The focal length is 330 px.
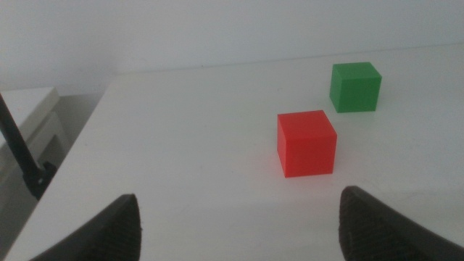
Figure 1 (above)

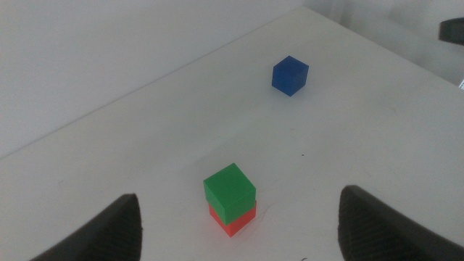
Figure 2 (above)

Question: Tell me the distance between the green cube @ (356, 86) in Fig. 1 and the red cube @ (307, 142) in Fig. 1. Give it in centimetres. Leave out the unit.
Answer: 15.8

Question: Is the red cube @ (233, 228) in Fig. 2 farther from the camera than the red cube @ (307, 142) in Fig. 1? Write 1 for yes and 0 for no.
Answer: 1

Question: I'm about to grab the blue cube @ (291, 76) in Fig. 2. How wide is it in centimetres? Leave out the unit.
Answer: 7.4

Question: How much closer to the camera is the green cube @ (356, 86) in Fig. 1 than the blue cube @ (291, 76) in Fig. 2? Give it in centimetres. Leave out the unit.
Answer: 20.4

